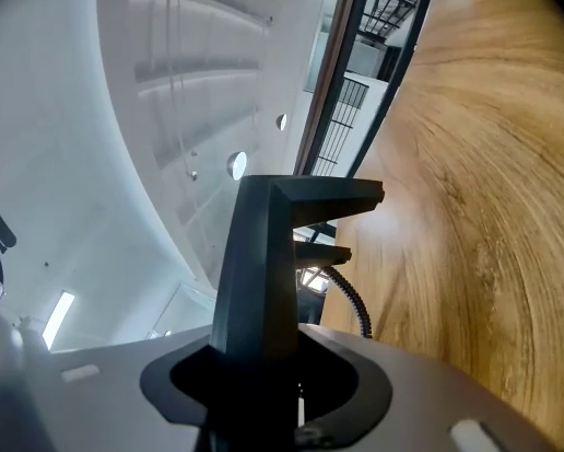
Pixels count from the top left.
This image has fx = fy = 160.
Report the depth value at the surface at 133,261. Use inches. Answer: 85.3 in
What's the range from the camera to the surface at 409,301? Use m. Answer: 0.151 m
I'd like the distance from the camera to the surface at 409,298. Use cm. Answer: 15.3 cm
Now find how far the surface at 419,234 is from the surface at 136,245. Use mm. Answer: 3307 mm
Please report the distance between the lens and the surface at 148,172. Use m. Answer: 1.202 m
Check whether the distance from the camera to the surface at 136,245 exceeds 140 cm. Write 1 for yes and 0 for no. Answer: 1
